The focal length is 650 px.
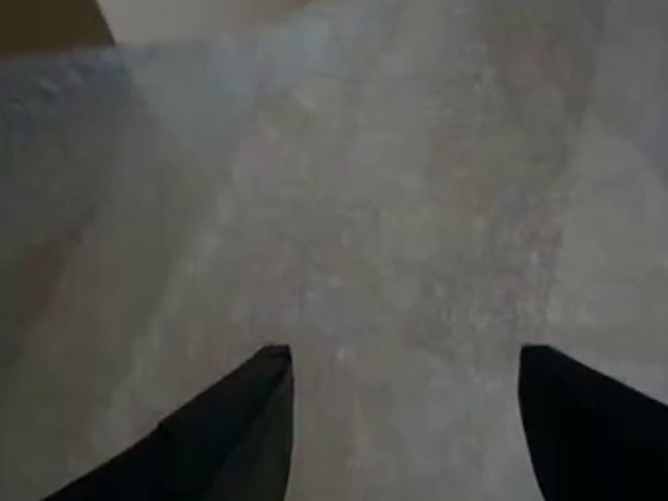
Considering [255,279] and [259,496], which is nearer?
[259,496]

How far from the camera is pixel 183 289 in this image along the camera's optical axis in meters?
0.24

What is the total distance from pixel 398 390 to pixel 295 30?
175 mm

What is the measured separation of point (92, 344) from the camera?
229mm

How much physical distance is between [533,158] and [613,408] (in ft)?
0.61

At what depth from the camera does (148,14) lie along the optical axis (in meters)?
0.31

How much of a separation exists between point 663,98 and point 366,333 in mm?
157

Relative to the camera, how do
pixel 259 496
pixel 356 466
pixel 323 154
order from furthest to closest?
pixel 323 154, pixel 356 466, pixel 259 496

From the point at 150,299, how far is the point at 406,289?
3.66 inches

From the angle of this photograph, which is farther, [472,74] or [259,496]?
[472,74]

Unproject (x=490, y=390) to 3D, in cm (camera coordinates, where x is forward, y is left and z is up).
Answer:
(20.6, -5.0, -4.5)

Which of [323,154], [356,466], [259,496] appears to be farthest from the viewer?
[323,154]

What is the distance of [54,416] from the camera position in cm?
21.8

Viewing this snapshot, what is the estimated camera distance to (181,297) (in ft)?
0.77

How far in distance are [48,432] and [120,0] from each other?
21.0cm

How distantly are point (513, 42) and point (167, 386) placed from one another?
20.3 cm

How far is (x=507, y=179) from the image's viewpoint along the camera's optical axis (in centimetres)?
24.6

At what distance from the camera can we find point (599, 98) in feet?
0.86

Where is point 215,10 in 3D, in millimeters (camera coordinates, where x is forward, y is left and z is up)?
(309, 56, 114)

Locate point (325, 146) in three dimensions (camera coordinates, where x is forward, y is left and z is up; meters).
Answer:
(0.262, 0.004, 0.042)

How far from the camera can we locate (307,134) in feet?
0.87

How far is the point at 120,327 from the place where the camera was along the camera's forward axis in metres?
0.23
